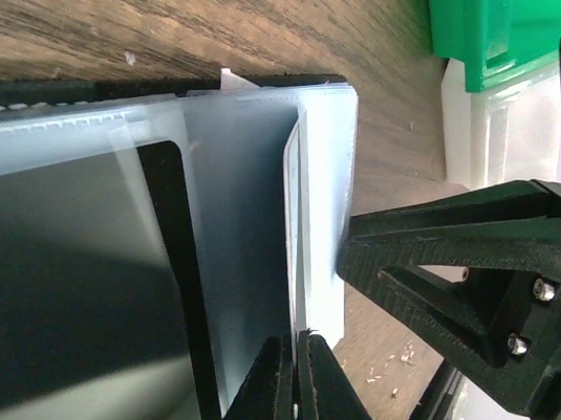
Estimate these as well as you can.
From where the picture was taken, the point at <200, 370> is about 9.9 cm away.
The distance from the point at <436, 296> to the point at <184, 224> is 10.6 cm.
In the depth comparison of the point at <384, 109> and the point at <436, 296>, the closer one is the point at <436, 296>.
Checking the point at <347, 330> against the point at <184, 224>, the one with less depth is the point at <184, 224>.
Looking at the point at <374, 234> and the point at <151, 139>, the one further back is the point at <374, 234>.
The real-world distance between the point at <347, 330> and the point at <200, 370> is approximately 10.5 cm.
